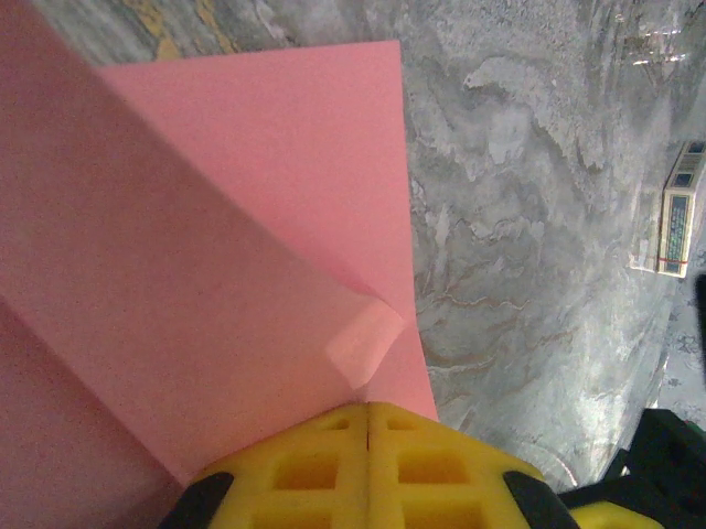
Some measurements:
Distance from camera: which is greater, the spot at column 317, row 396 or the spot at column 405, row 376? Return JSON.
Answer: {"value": "spot at column 405, row 376"}
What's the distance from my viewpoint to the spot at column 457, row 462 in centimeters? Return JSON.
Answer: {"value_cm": 6.8}
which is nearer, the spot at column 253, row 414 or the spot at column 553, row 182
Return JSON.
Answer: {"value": "spot at column 253, row 414"}
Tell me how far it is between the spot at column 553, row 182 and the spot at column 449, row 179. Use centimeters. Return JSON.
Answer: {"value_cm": 6.6}
